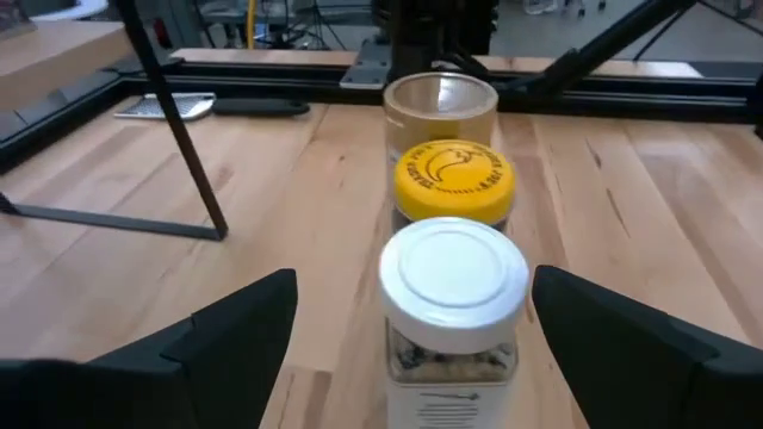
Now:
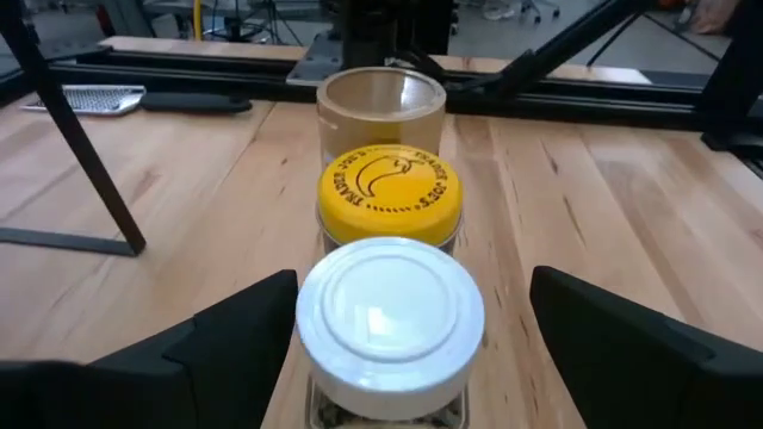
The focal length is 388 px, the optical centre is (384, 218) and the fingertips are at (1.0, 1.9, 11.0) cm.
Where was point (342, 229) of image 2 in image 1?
[416, 208]
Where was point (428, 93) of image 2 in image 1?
[482, 94]
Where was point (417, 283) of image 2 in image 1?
[475, 253]
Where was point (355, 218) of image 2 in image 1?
[427, 198]
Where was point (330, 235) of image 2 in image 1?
[405, 213]
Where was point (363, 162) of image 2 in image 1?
[430, 154]
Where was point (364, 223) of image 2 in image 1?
[434, 202]
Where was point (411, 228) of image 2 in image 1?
[474, 206]
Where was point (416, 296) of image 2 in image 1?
[473, 263]
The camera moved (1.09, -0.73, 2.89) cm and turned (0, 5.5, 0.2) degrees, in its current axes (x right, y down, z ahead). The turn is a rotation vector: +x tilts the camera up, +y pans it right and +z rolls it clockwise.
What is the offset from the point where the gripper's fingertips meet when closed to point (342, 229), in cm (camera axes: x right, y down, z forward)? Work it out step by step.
In image 1: (416, 208)
Lens distortion: small
With the camera's turn undone = (416, 208) rotated by (0, -5.5, -0.2) degrees = (379, 208)
Disparity in x = 379 - 342 = 37 px
Pixels from centre = 379 - 384 = -5 px
Depth = (focal length * move right - pixels from centre * move ahead) / disparity = (388 * 1.09 - (-5) * 2.89) / 37 = (422.92 - (-14.45)) / 37 = 437.37 / 37 = 11.8 cm
Right of the camera = (x - centre x) * depth / focal length = (342 - 384) * 11.8 / 388 = -1.3 cm
Down from the camera = (y - centre y) * depth / focal length = (229 - 218) * 11.8 / 388 = 0.3 cm
From the fingertips = (right, down, depth) - fingertips = (-1.3, 0.3, 11.8) - (1.0, 1.9, 11.0) = (-2.3, -1.6, 0.8) cm
Is that point where the fingertips would close? maybe
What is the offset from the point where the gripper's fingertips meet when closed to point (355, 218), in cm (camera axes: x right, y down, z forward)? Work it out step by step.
In image 1: (427, 198)
Lens distortion: small
With the camera's turn undone = (427, 198) rotated by (0, -5.5, -0.2) degrees = (390, 198)
Disparity in x = 390 - 355 = 35 px
Pixels from centre = 390 - 384 = 6 px
Depth = (focal length * move right - pixels from centre * move ahead) / disparity = (388 * 1.09 - 6 * 2.89) / 35 = (422.92 - 17.34) / 35 = 405.58 / 35 = 11.6 cm
Right of the camera = (x - centre x) * depth / focal length = (355 - 384) * 11.6 / 388 = -0.9 cm
Down from the camera = (y - centre y) * depth / focal length = (218 - 218) * 11.6 / 388 = 0.0 cm
From the fingertips = (right, down, depth) - fingertips = (-0.9, 0.0, 11.6) - (1.0, 1.9, 11.0) = (-1.9, -1.9, 0.6) cm
Is that point where the fingertips would close? maybe
